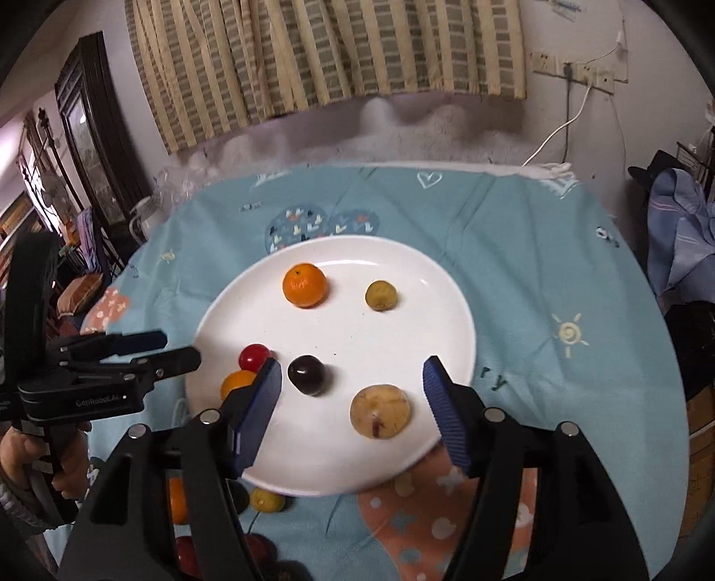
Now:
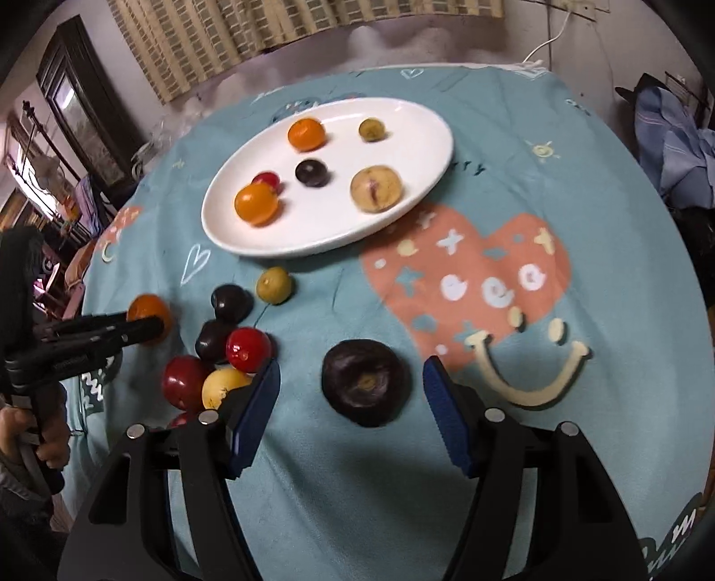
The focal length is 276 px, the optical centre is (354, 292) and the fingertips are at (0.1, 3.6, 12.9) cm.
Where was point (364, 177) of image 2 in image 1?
[368, 412]
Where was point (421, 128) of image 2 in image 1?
[439, 305]
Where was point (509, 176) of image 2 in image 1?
[530, 387]
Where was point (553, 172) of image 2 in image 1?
[577, 372]
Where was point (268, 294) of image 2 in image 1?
[263, 510]
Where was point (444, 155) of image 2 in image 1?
[466, 368]
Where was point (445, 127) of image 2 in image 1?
[468, 314]
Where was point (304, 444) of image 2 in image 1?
out of view
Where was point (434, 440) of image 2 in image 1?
out of view
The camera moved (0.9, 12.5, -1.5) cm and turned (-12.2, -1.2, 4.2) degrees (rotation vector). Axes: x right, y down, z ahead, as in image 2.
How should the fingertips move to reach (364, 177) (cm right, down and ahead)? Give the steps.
In image 1: (368, 412)
Lens distortion: too large to triangulate
Estimated depth ~ 19.4 cm
Right of the camera ~ 0.8 cm
Down from the camera ~ -8.6 cm
Offset = (right, down, depth) - fingertips = (0.8, -8.6, 19.4) - (0.1, 3.6, 12.9) = (0.7, -12.2, 6.5) cm
Between the fingers? no
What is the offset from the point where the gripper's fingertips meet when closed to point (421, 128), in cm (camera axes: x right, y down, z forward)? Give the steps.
In image 1: (439, 305)
Lens distortion: too large to triangulate
Estimated depth ~ 24.0 cm
Right of the camera ~ 6.9 cm
Down from the camera ~ -16.8 cm
Offset = (right, down, depth) - fingertips = (6.9, -16.8, 24.0) - (0.1, 3.6, 12.9) = (6.8, -20.4, 11.1) cm
Between the fingers? no
